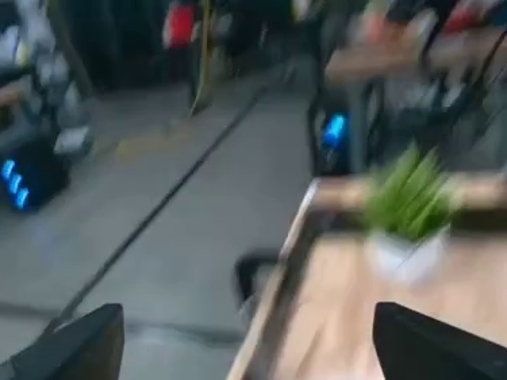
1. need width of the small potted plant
around 3.9in
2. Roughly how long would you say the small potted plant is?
around 6.5in
